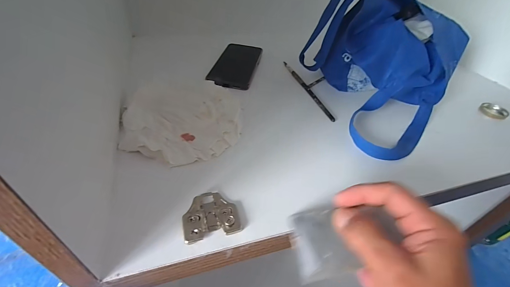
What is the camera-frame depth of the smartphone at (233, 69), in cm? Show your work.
Opposite edges: (242, 44), (225, 87)
Real size parallel to the image plane ≈ 9.0 cm
Size in the image = √((242 − 225)² + (87 − 44)²) = 46 px
Focal length ≈ 240 px
Distance = focal length × real size / size in the image = 240 × 9.0 / 46 = 47.0 cm
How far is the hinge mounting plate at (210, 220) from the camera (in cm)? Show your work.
Opposite edges: (182, 223), (237, 209)
Real size parallel to the image plane ≈ 5.6 cm
Size in the image = √((237 − 182)² + (223 − 209)²) = 57 px
Distance = focal length × real size / size in the image = 240 × 5.6 / 57 = 23.6 cm
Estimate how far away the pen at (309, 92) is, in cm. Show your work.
Opposite edges: (283, 61), (335, 121)
Real size parallel to the image plane ≈ 14.4 cm
Size in the image = √((335 − 283)² + (121 − 61)²) = 79 px
Distance = focal length × real size / size in the image = 240 × 14.4 / 79 = 43.7 cm
